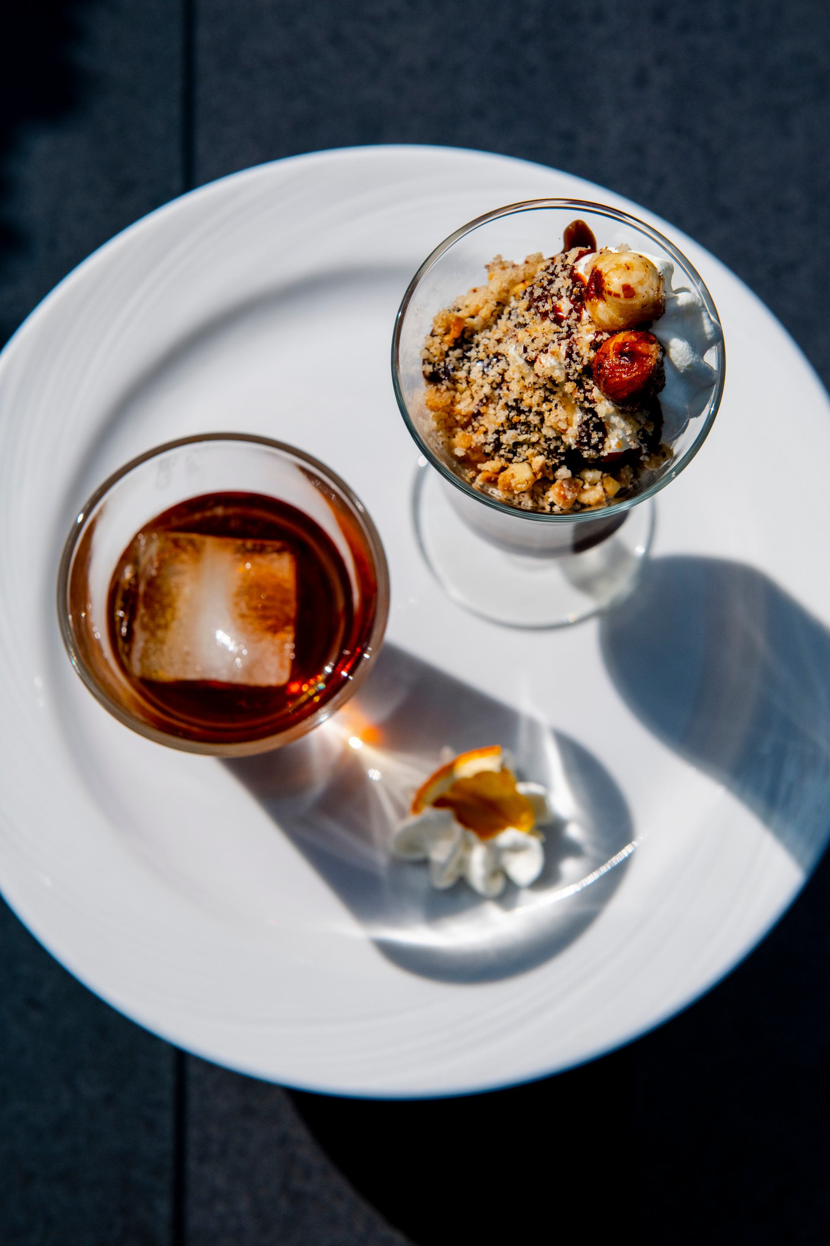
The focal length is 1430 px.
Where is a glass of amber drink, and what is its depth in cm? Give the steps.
Position in the image: (221, 593)
Endpoints: (60, 616), (386, 571)
Apparent size = √((386 − 60)² + (616 − 571)²) = 329 px
Real size ≈ 9.1 cm
Distance = focal length × real size / apparent size = 1430 × 9.1 / 329 = 39.6 cm
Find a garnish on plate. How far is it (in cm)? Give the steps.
Position in the image: (477, 824)
Endpoints: (394, 833), (550, 817)
Apparent size = √((550 − 394)² + (833 − 817)²) = 157 px
Real size ≈ 4.3 cm
Distance = focal length × real size / apparent size = 1430 × 4.3 / 157 = 39.2 cm
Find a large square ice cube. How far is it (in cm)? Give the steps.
Position in the image: (213, 609)
Endpoints: (137, 593), (292, 626)
Apparent size = √((292 − 137)² + (626 − 593)²) = 158 px
Real size ≈ 4.4 cm
Distance = focal length × real size / apparent size = 1430 × 4.4 / 158 = 39.8 cm
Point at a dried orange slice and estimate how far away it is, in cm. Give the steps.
Position in the image: (478, 794)
Endpoints: (428, 778), (533, 813)
Apparent size = √((533 − 428)² + (813 − 778)²) = 111 px
Real size ≈ 3.1 cm
Distance = focal length × real size / apparent size = 1430 × 3.1 / 111 = 39.9 cm
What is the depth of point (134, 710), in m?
0.386
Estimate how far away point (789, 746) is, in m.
0.400
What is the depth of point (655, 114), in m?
0.532
